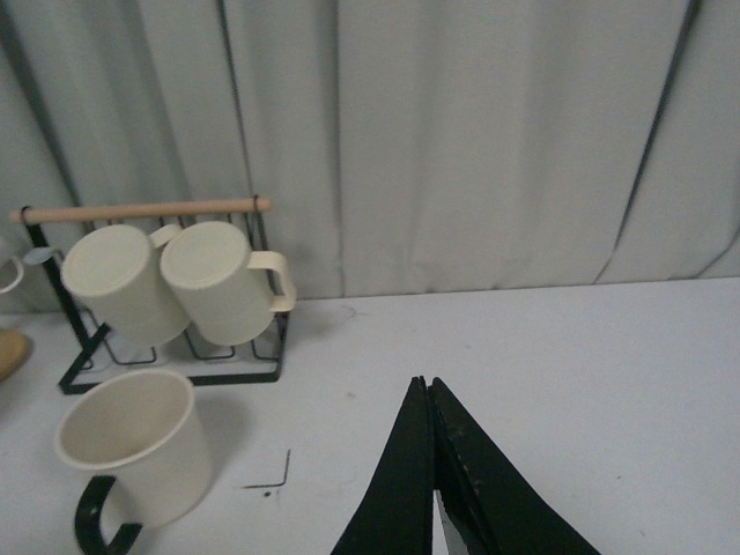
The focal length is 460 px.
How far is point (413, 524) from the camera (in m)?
0.06
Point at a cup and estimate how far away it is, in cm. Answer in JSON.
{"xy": [132, 434], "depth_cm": 38.4}
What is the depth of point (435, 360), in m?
0.51
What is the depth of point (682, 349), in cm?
51.5
